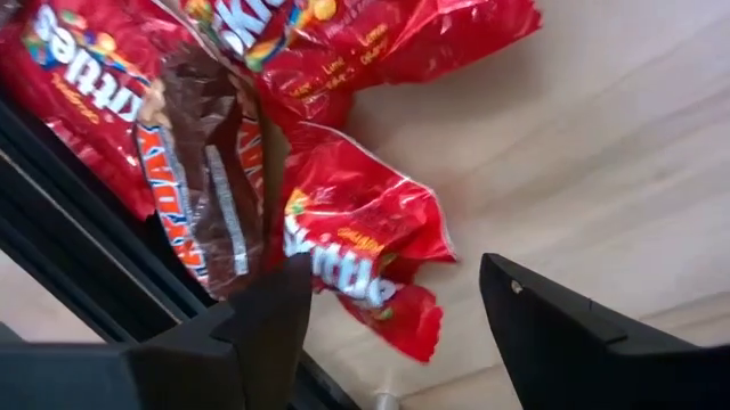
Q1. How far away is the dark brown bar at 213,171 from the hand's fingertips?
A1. The separation between the fingertips and the dark brown bar at 213,171 measures 6.3 cm.

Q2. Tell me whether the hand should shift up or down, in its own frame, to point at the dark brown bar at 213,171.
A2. To aim directly at the dark brown bar at 213,171, the end effector must shift, in its own frame, up.

